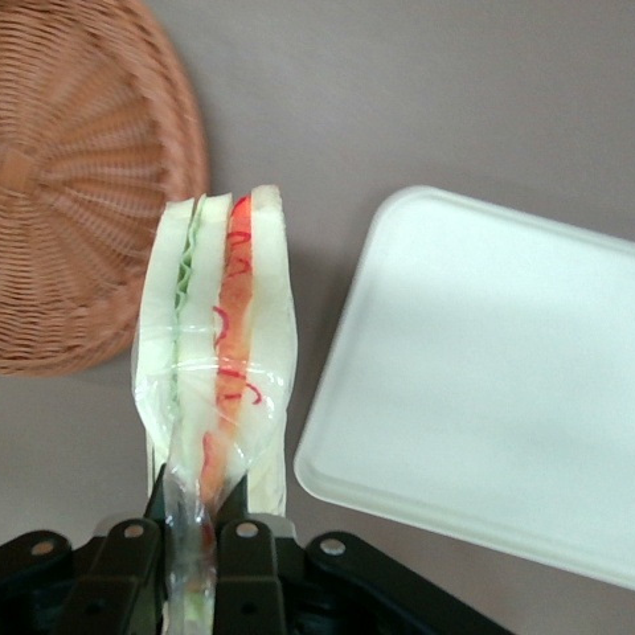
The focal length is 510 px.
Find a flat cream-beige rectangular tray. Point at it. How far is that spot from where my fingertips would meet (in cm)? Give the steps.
Where the fingertips would meet: at (206, 488), depth: about 16.3 cm
Flat cream-beige rectangular tray: at (506, 397), depth: about 40.5 cm
Forward = object depth - fingertip depth = 40.5 - 16.3 = 24.2 cm
Right of the fingertips: about 22.0 cm
Down from the fingertips: about 0.6 cm
Distance = sqrt(forward^2 + right^2 + down^2) = sqrt(24.2^2 + 22.0^2 + 0.6^2) = 32.7 cm
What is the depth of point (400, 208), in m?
0.370
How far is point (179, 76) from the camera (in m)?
0.306
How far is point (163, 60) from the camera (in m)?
0.304
